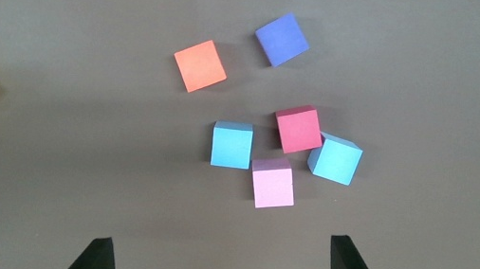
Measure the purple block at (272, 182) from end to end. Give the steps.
Real span ≈ 7.5 cm
Endpoints: (271, 159), (274, 205)
Span in pixels = √((274 - 271)² + (205 - 159)²) = 46 px
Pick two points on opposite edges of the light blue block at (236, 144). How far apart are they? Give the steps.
Real span ≈ 5.9 cm
Endpoints: (213, 142), (251, 146)
Span in pixels = √((251 - 213)² + (146 - 142)²) = 38 px
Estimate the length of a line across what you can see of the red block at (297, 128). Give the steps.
Real span ≈ 6.2 cm
Endpoints: (279, 132), (319, 125)
Span in pixels = √((319 - 279)² + (132 - 125)²) = 41 px
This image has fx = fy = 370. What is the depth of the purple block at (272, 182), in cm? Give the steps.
Distance from the camera = focal length · real span / span in pixels = 370 · 7.5 / 46 = 60.3 cm
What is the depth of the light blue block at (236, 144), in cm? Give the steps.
Distance from the camera = focal length · real span / span in pixels = 370 · 5.9 / 38 = 57.4 cm
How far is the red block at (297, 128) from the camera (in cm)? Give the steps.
Distance from the camera = focal length · real span / span in pixels = 370 · 6.2 / 41 = 56.0 cm
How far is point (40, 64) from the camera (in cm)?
60.6
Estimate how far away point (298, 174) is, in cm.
62.9
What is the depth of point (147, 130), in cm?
62.1
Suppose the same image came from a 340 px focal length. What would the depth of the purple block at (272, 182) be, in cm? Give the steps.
Distance from the camera = focal length · real span / span in pixels = 340 · 7.5 / 46 = 55.4 cm
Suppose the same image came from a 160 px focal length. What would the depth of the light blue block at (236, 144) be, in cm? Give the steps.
Distance from the camera = focal length · real span / span in pixels = 160 · 5.9 / 38 = 24.8 cm
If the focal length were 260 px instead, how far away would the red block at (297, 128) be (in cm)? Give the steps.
Distance from the camera = focal length · real span / span in pixels = 260 · 6.2 / 41 = 39.3 cm
